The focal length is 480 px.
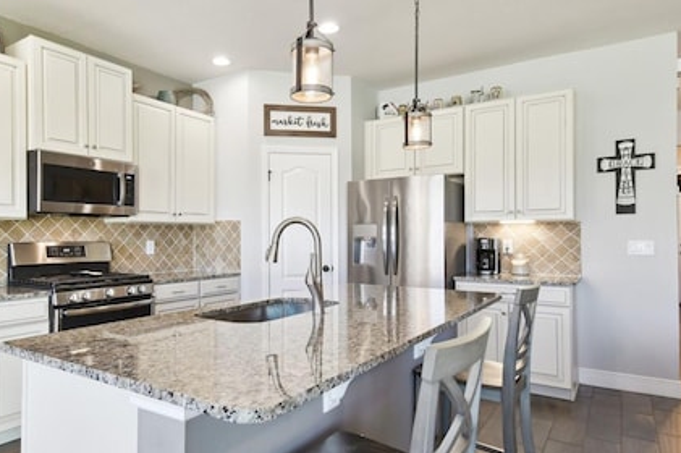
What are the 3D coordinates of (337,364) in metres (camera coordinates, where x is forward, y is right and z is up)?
(1.13, -0.01, -0.33)

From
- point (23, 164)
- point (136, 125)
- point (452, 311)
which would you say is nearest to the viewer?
point (452, 311)

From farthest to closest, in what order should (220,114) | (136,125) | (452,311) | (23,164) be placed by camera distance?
(220,114)
(136,125)
(23,164)
(452,311)

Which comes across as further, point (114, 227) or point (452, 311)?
point (114, 227)

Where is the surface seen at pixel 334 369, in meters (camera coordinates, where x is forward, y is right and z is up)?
(1.09, -0.02, -0.33)

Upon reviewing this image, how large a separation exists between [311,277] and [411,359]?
682 millimetres

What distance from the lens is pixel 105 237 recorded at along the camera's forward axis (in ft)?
12.2

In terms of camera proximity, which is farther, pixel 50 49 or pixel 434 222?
pixel 434 222

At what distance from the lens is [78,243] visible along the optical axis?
3.49m

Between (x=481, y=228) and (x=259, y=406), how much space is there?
4.03 meters

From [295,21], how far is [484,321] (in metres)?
2.80

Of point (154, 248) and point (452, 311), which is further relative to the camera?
point (154, 248)

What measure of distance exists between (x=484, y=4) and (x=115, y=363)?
318cm

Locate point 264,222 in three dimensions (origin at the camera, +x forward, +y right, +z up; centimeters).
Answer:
(429, -70, 3)

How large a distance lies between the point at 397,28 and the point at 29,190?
277cm

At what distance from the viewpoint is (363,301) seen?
222 cm

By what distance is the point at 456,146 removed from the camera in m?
4.34

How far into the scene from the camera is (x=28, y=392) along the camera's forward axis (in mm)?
1359

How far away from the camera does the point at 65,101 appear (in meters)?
3.09

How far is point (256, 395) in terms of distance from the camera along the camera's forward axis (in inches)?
35.2

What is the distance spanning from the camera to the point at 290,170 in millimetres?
4391

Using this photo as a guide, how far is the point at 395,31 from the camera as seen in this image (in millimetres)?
3641

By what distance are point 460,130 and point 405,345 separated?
10.8ft
